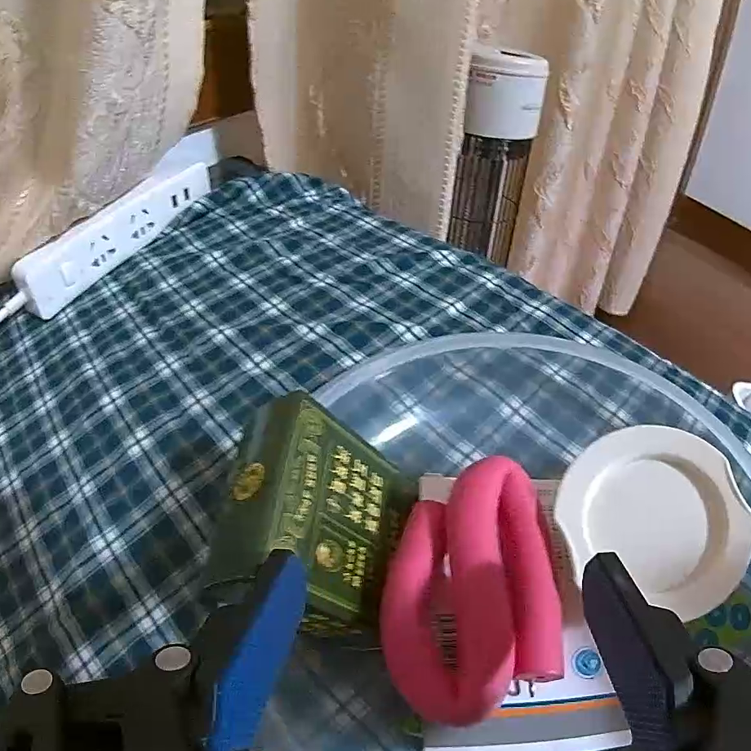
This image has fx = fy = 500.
> What width must the gripper clear to close on the pink foam curler near [470, 591]? A rough figure will do.
0.05 metres
> distance camera the white lid near [660, 522]
A rough figure will do.
0.15 metres
> Which one is more in the foreground, the green box near [322, 513] or the plaid tablecloth near [130, 395]?
The green box
> Compute the depth of the pink foam curler near [470, 591] in camera coordinates. A rough figure will do.
0.13 metres
